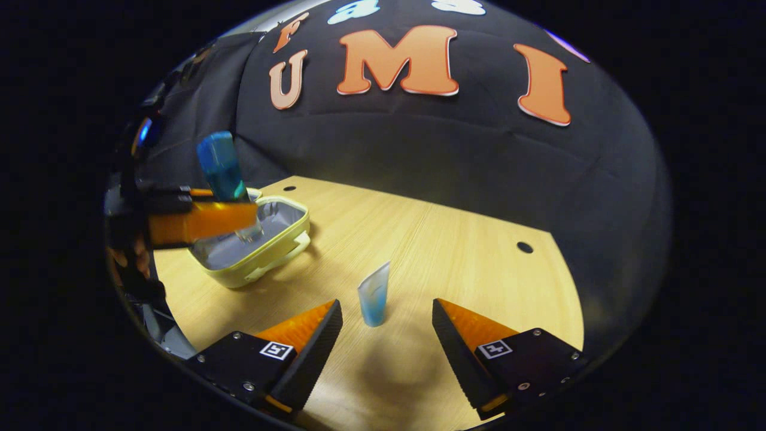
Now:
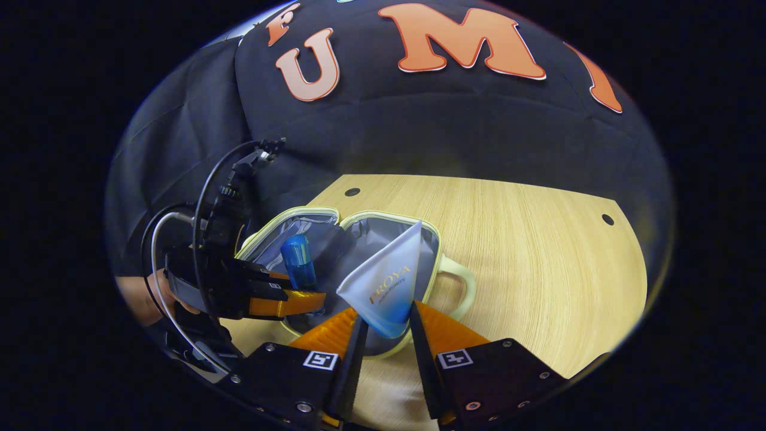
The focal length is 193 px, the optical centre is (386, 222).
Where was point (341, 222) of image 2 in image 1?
[257, 200]
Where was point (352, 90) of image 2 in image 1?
[306, 105]
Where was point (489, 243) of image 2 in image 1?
[358, 240]
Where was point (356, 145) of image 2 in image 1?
[302, 151]
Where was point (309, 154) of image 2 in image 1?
[271, 153]
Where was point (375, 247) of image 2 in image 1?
[276, 225]
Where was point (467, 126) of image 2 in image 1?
[381, 142]
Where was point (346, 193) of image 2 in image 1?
[284, 188]
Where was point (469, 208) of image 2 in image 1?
[364, 212]
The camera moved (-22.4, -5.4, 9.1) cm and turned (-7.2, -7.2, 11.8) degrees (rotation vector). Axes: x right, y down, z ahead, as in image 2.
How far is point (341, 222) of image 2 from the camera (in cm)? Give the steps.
Match in image 1: (257, 200)
Lens distortion: too large to triangulate
Depth ≈ 39.4 cm
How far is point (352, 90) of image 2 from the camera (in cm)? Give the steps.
Match in image 1: (306, 105)
Lens distortion: too large to triangulate
Depth ≈ 42.1 cm
